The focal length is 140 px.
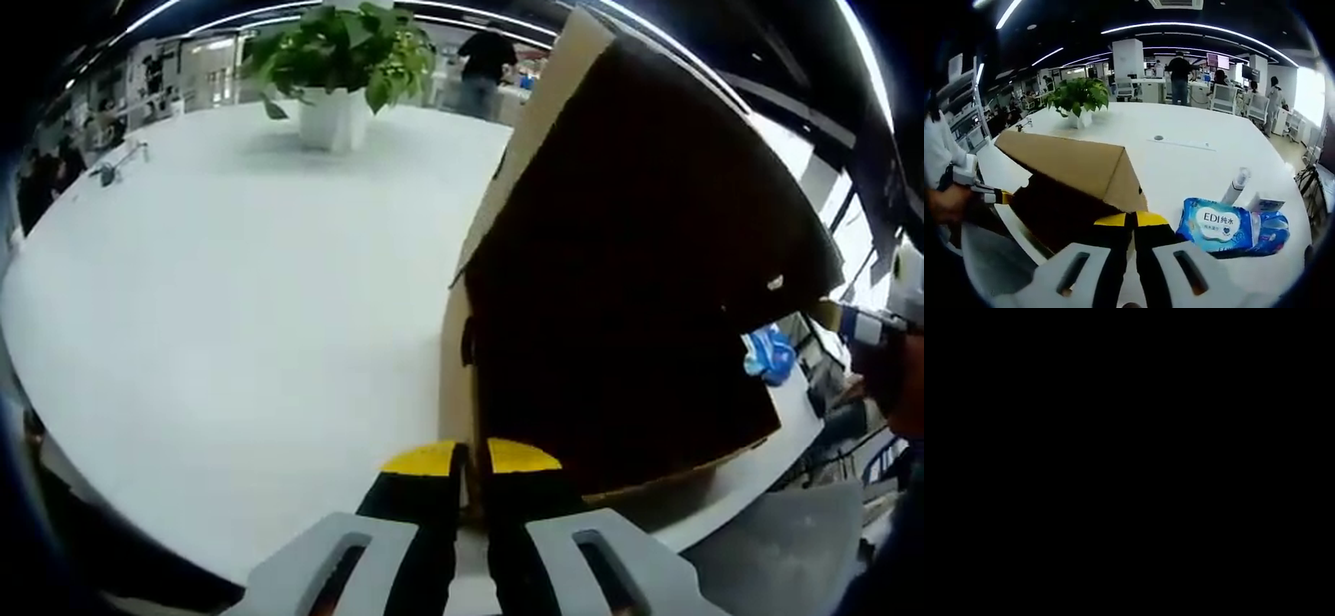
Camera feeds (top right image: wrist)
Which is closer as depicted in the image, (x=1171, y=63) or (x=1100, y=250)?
(x=1100, y=250)

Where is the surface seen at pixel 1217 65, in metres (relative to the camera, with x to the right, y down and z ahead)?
(1.998, -1.978, 2.149)

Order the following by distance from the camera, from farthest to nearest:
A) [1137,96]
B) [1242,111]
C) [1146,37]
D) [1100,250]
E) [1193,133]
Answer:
1. [1146,37]
2. [1137,96]
3. [1242,111]
4. [1193,133]
5. [1100,250]

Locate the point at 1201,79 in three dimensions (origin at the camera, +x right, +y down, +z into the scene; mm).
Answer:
(2833, -2901, 4292)

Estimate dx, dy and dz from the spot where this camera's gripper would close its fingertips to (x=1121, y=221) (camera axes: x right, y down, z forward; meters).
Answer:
(-0.017, -0.006, -0.041)

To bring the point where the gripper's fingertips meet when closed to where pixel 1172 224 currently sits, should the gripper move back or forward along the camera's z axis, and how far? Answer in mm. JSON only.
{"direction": "forward", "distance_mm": 130}

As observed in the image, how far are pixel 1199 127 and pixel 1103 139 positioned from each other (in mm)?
495

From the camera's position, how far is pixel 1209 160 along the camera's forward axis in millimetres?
421

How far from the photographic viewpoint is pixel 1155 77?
470.6cm

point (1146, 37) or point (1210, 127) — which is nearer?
point (1210, 127)

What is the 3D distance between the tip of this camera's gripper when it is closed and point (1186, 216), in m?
0.161

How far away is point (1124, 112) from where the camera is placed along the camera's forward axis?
36.07 inches

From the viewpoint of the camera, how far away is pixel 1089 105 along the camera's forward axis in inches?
25.22

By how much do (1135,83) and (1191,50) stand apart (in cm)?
422.8

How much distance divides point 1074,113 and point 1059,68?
7445 mm

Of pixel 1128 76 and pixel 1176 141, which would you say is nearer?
pixel 1176 141

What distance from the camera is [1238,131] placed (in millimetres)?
596

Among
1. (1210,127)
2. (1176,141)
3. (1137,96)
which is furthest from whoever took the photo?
(1137,96)

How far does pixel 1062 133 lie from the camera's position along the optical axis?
2.344ft

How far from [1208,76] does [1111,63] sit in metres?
4.282

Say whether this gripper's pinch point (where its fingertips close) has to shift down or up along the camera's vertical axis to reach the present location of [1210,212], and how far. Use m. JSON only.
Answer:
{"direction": "down", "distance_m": 0.073}

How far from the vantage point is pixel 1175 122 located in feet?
2.315

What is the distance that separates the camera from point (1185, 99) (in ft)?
8.347

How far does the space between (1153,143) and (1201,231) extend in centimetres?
39.1

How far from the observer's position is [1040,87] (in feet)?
16.696

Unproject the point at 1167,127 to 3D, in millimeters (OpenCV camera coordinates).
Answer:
(188, -119, 652)

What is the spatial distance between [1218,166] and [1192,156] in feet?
0.354
